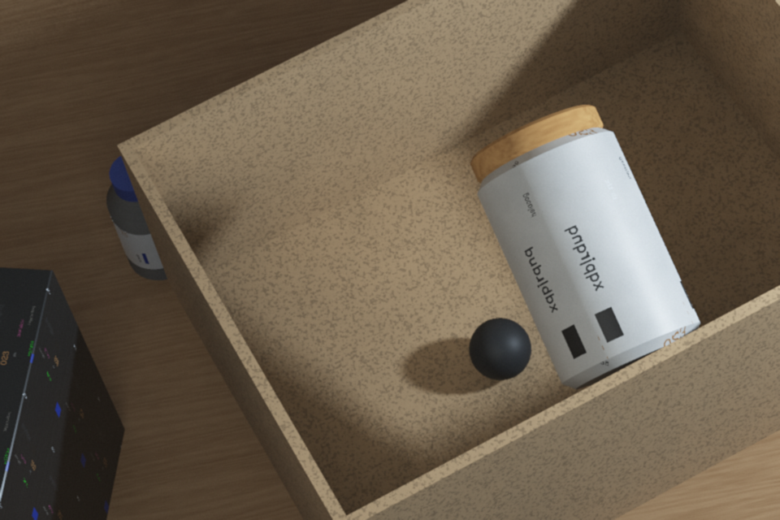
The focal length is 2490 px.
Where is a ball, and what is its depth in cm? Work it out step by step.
Position in the image: (500, 348)
Endpoints: (469, 348), (530, 348)
Span in pixels = 530 - 469 = 61 px
Physical span ~ 3.9 cm
Distance = focal length * physical span / span in pixels = 2490 * 3.9 / 61 = 159.2 cm
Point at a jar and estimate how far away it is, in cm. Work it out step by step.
Position in the image: (582, 245)
Endpoints: (526, 124), (635, 362)
Span in pixels = sqrt((635 - 526)**2 + (362 - 124)**2) = 262 px
Physical span ~ 14.9 cm
Distance = focal length * physical span / span in pixels = 2490 * 14.9 / 262 = 141.6 cm
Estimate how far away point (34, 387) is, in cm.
141.7
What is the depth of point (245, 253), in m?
1.669
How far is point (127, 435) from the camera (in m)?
1.613
